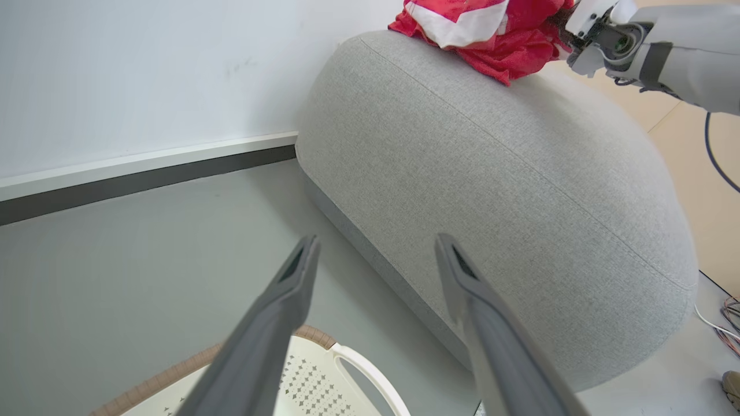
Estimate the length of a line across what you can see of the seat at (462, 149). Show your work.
Actual size ≈ 50.5 cm
Edge pixels: (358, 35), (649, 354)
Apparent size = √((649 − 358)² + (354 − 35)²) = 432 px
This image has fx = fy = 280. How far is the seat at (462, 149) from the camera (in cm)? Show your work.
Depth = focal length × actual size ÷ apparent size = 280 × 50.5 ÷ 432 = 32.7 cm
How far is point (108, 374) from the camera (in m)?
0.299
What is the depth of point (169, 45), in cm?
35.5
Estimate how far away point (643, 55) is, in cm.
26.5
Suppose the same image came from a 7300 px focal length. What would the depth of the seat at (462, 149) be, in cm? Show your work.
Depth = focal length × actual size ÷ apparent size = 7300 × 50.5 ÷ 432 = 853.4 cm
